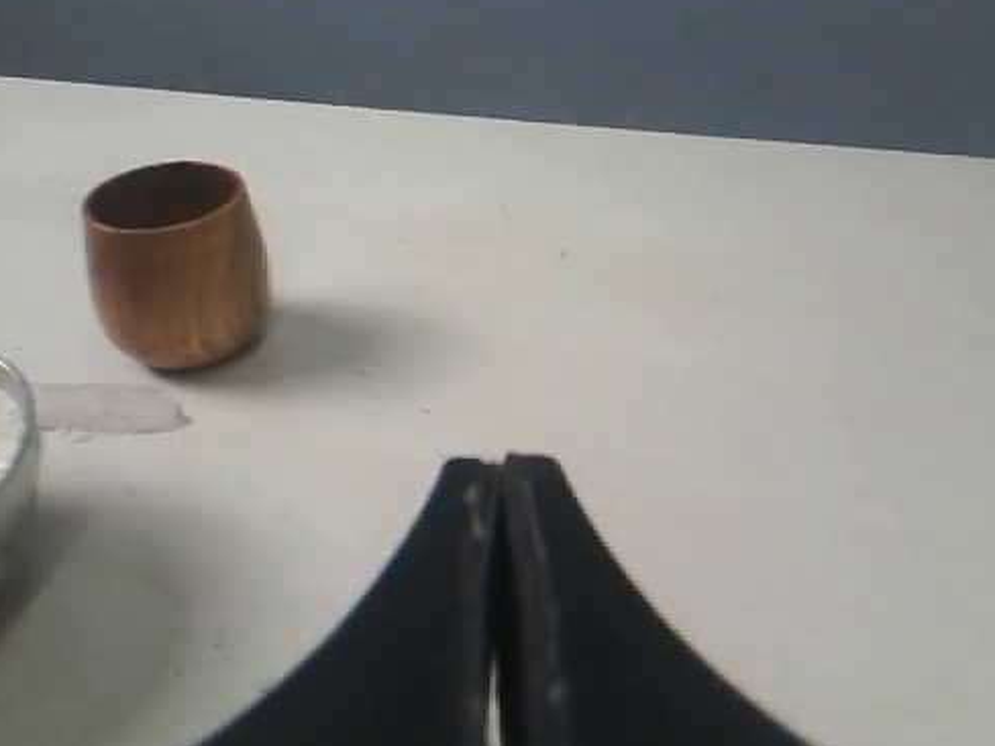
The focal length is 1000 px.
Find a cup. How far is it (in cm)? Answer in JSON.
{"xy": [178, 263], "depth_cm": 40.8}
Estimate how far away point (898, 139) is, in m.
0.840
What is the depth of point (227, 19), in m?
0.882
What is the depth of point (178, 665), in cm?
32.0
